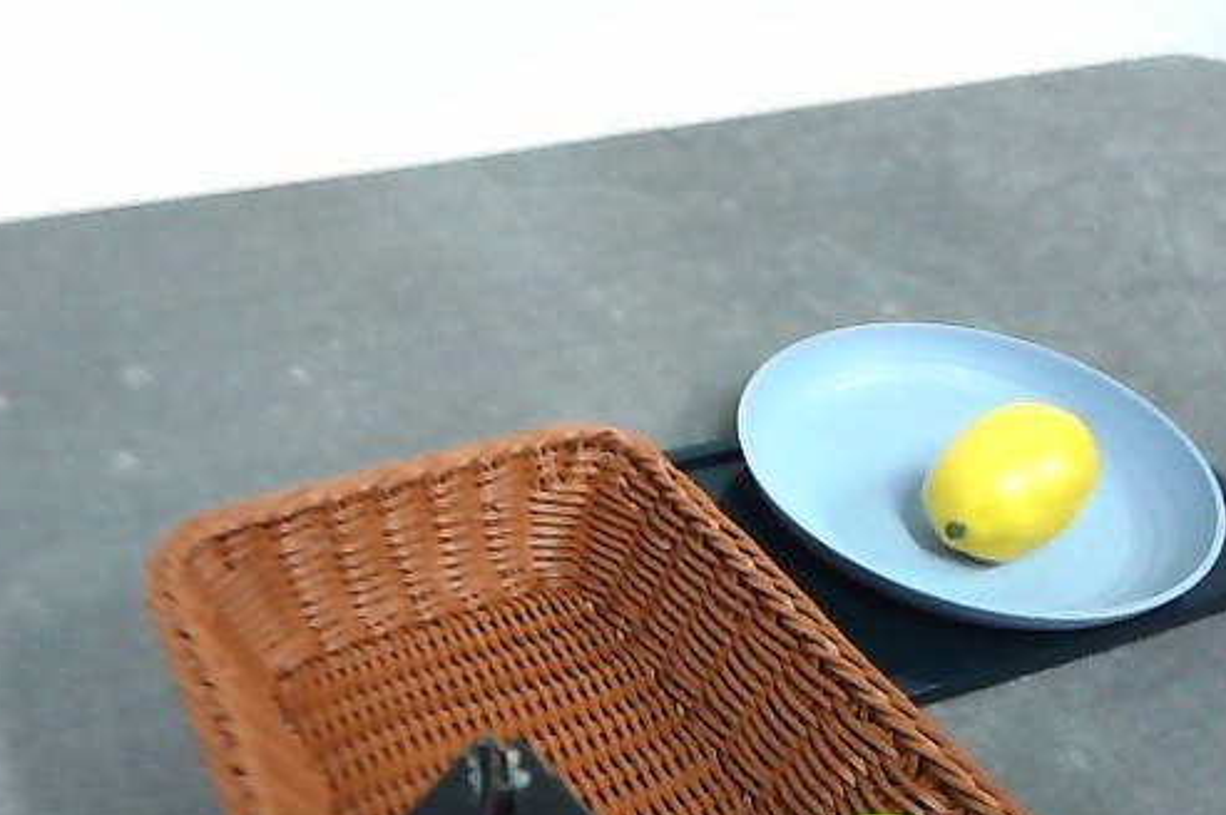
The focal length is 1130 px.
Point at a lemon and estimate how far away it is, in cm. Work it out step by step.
Position in the image: (1010, 480)
Endpoints: (936, 533), (1086, 426)
Apparent size = √((1086 − 936)² + (533 − 426)²) = 184 px
Physical size ≈ 7.3 cm
Depth = focal length × physical size ÷ apparent size = 1130 × 7.3 ÷ 184 = 44.8 cm
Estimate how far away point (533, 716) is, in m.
0.391
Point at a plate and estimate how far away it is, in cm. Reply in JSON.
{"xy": [851, 411], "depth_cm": 54.6}
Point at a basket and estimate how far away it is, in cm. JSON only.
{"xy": [540, 585], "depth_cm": 44.3}
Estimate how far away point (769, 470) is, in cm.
50.0
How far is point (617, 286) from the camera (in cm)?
64.9
